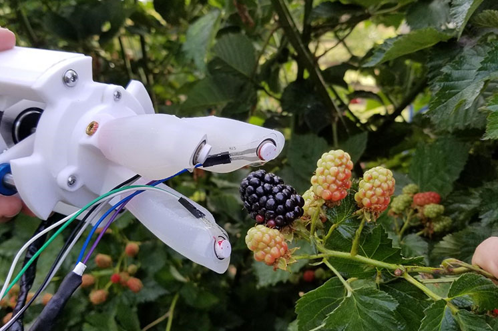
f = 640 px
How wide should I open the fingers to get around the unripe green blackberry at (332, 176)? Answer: 0.015 m.
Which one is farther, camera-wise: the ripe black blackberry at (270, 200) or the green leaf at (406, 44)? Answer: The green leaf.
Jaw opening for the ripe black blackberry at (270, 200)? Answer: 0.021 m.
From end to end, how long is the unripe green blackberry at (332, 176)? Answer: 0.021 m.
